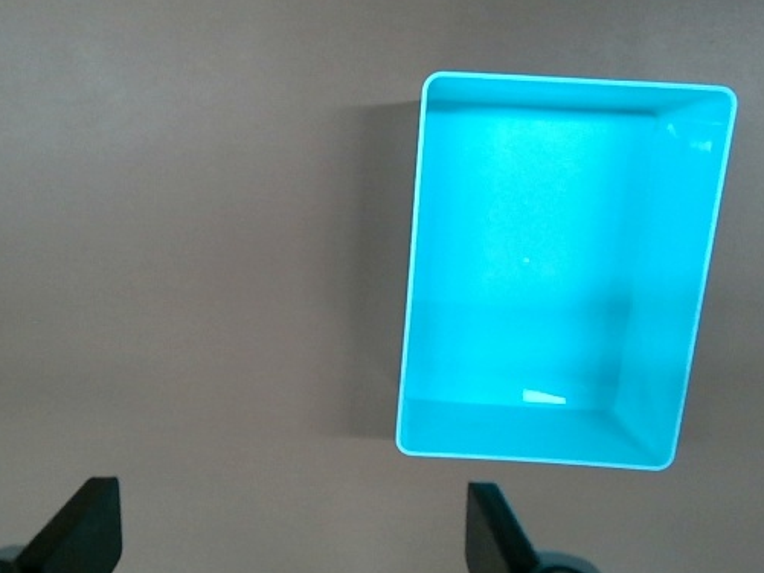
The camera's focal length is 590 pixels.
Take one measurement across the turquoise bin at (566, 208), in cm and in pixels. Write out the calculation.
Real size ≈ 25.1 cm
Edges: (411, 258), (704, 280)
Apparent size = √((704 − 411)² + (280 − 258)²) = 294 px
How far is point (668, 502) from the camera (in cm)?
62.1
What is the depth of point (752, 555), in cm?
62.9
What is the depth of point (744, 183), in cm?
55.3
